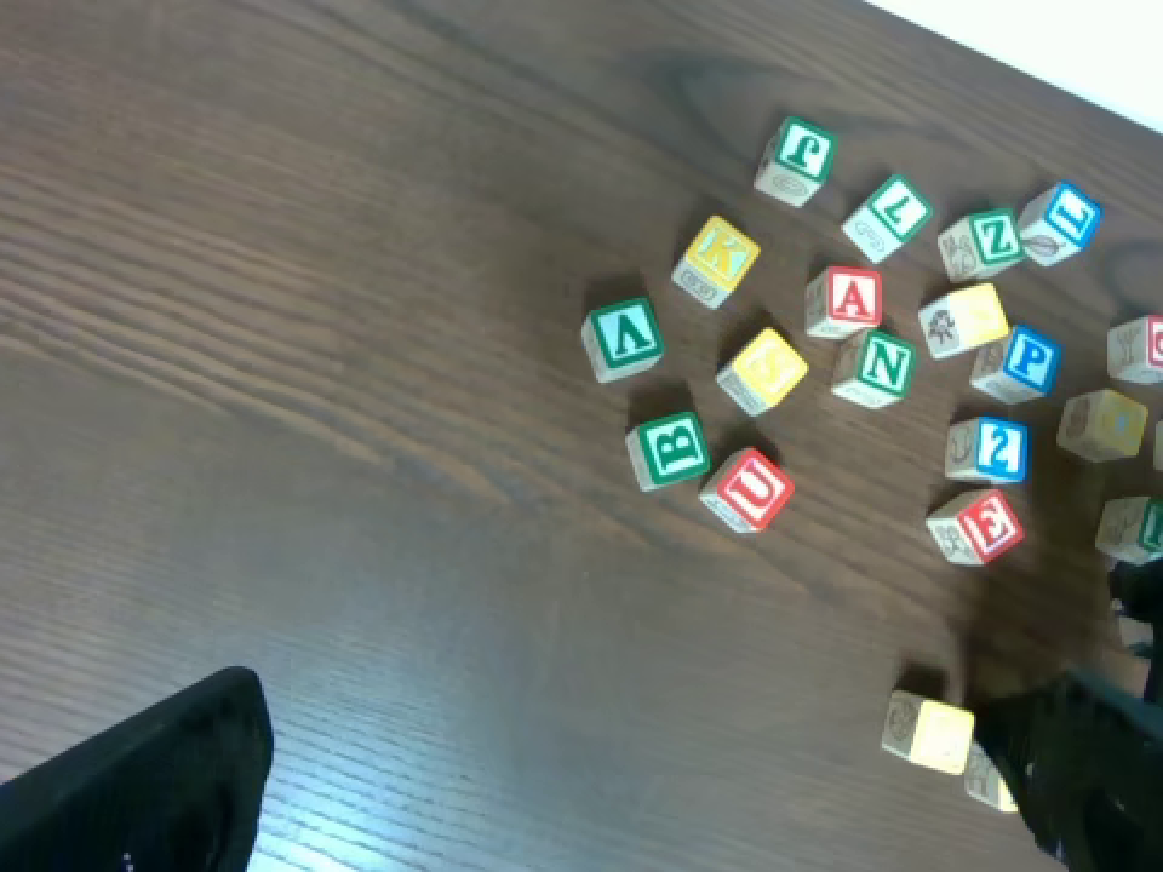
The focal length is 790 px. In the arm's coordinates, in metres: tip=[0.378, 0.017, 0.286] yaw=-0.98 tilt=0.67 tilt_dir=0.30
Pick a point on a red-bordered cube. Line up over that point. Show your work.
Red-bordered cube: pixel (749, 488)
Going straight down, the gripper lands at: (503, 612)
Error right in the picture ~ 0.113 m
Error up in the picture ~ 0.060 m
Picture right, in the arm's axes = (cos(yaw), sin(yaw)) = (cos(-0.98), sin(-0.98)) = (0.557, -0.830)
Picture up, in the arm's axes = (-sin(yaw), cos(yaw)) = (0.830, 0.557)
Move = error right * picture right + error up * picture up = 0.113 * (0.557, -0.830) + 0.060 * (0.830, 0.557) = (0.113, -0.060) m
New position = tip + move = (0.378, 0.017) + (0.113, -0.060) = (0.491, -0.043) m
Length of the move = sqrt(0.113**2 + (-0.060)**2) = 0.128 m
Lined up already (within 0.02 m)? 0.128 >= 0.02, so no
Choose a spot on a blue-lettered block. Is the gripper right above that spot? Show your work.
Blue-lettered block: pixel (1013, 364)
Going straight down, the gripper lands at: (503, 612)
Error right in the picture ~ 0.262 m
Error up in the picture ~ 0.132 m
Picture right, in the arm's axes = (cos(yaw), sin(yaw)) = (cos(-0.98), sin(-0.98)) = (0.557, -0.830)
Picture up, in the arm's axes = (-sin(yaw), cos(yaw)) = (0.830, 0.557)
Move = error right * picture right + error up * picture up = 0.262 * (0.557, -0.830) + 0.132 * (0.830, 0.557) = (0.255, -0.144) m
New position = tip + move = (0.378, 0.017) + (0.255, -0.144) = (0.633, -0.127) m
Length of the move = sqrt(0.255**2 + (-0.144)**2) = 0.293 m
Lined up (within 0.02 m)? 0.293 >= 0.02, so no
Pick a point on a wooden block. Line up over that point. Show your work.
Wooden block: pixel (713, 267)
Going straight down, the gripper lands at: (503, 612)
Error right in the picture ~ 0.094 m
Error up in the picture ~ 0.171 m
Picture right, in the arm's axes = (cos(yaw), sin(yaw)) = (cos(-0.98), sin(-0.98)) = (0.557, -0.830)
Picture up, in the arm's axes = (-sin(yaw), cos(yaw)) = (0.830, 0.557)
Move = error right * picture right + error up * picture up = 0.094 * (0.557, -0.830) + 0.171 * (0.830, 0.557) = (0.194, 0.017) m
New position = tip + move = (0.378, 0.017) + (0.194, 0.017) = (0.572, 0.034) m
Length of the move = sqrt(0.194**2 + 0.017**2) = 0.195 m
Lined up already (within 0.02 m)? 0.195 >= 0.02, so no
